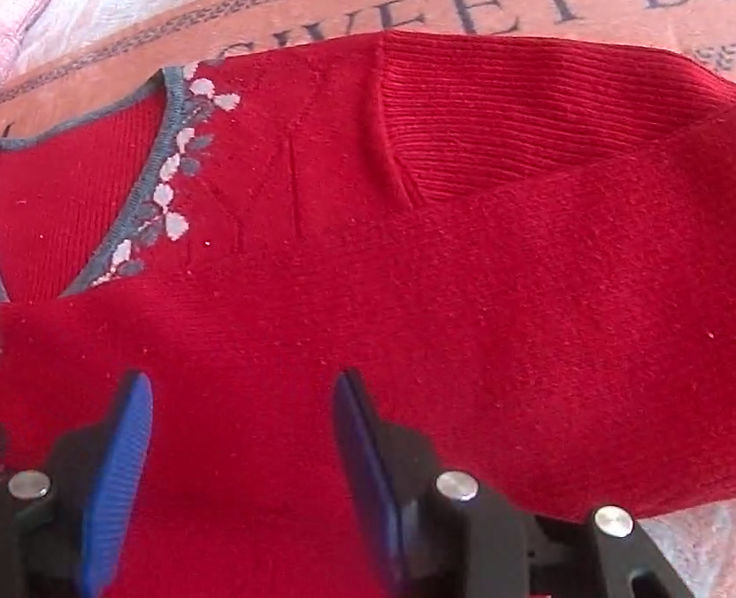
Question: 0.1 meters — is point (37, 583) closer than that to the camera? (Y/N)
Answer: Y

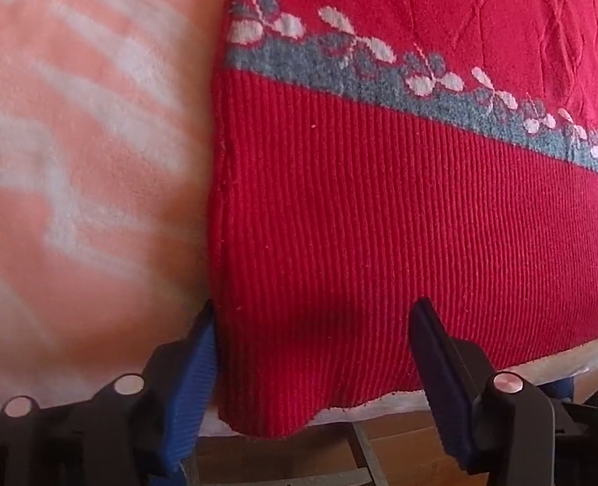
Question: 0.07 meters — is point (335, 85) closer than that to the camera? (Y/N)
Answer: N

